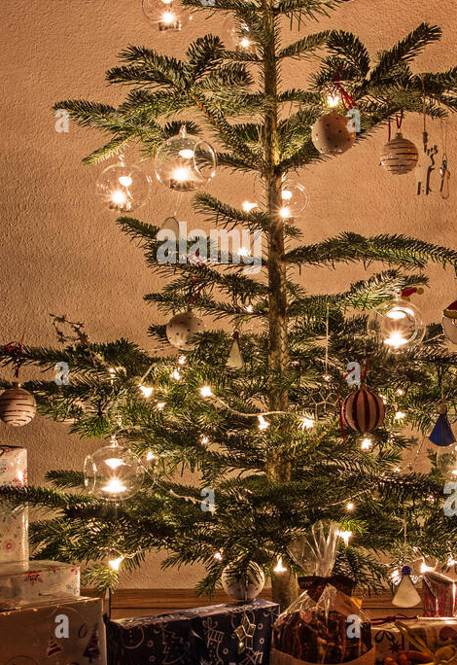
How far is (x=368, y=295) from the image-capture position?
2.56 m

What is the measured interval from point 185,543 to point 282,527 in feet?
0.76

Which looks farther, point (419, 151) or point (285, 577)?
point (419, 151)

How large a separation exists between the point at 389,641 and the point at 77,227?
5.68 feet

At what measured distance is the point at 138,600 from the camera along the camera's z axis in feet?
11.6

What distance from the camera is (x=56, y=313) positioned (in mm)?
3546

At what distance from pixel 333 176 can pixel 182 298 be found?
1025mm

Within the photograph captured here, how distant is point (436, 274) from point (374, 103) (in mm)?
1064

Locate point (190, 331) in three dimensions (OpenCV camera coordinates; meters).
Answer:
(-0.09, 0.00, 2.56)

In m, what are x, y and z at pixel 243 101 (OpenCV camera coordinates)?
(0.03, -0.53, 2.56)

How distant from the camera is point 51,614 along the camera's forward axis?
7.72 feet

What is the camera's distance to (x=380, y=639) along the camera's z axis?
92.7 inches

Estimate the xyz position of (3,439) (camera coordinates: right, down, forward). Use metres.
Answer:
(-0.71, 0.34, 3.55)

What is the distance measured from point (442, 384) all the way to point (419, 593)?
0.73m

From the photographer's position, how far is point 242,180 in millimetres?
3495

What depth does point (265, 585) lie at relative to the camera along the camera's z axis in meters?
3.21

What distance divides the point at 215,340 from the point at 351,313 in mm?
542

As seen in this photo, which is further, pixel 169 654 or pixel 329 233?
pixel 329 233

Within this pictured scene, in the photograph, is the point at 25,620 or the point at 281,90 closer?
the point at 25,620

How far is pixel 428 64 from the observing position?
3463 mm

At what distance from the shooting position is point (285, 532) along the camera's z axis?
2.38m
